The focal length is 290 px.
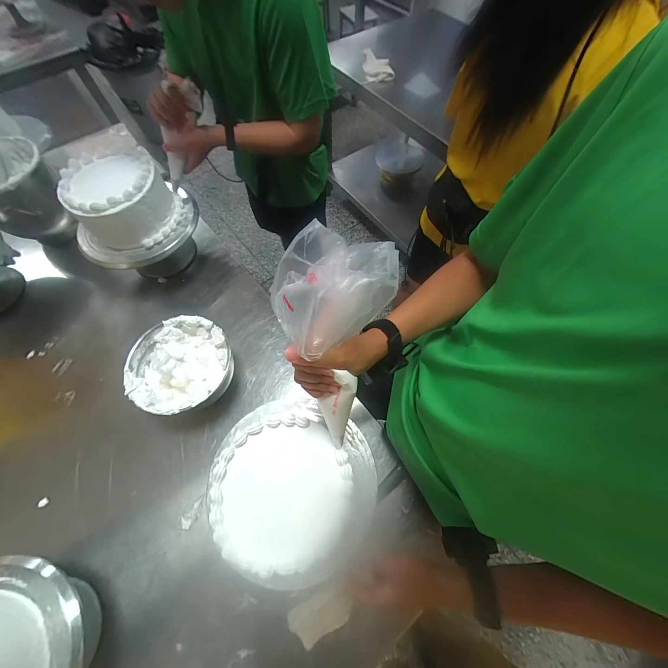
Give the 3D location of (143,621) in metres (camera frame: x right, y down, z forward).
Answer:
(-0.347, 0.523, 0.519)

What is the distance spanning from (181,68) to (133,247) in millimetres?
508

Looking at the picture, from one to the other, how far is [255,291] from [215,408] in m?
0.321

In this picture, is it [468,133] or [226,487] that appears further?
[468,133]

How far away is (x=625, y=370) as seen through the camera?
196 mm

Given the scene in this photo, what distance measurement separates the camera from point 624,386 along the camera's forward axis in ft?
0.648

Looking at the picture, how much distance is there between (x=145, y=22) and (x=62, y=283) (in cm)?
141.4

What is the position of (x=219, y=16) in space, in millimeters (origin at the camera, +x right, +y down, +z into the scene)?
(-215, -596, 536)

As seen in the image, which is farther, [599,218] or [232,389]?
[232,389]

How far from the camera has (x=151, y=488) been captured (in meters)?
0.604

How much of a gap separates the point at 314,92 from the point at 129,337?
2.433 feet

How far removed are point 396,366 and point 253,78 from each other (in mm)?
733

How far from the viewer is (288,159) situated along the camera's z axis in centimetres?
81.6

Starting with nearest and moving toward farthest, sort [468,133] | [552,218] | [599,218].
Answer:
[599,218], [552,218], [468,133]

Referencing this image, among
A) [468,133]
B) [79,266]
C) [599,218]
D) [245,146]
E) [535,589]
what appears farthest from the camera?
[79,266]

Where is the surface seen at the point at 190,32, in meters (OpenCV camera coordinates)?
(-0.310, -0.652, 0.617)

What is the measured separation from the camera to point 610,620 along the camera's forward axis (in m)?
0.306

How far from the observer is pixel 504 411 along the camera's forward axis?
28.9 centimetres

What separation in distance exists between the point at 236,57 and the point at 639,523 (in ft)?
3.025

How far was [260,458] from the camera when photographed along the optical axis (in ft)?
1.396

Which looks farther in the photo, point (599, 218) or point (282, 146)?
point (282, 146)

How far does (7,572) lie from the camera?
0.433 metres

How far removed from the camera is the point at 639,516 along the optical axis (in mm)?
207
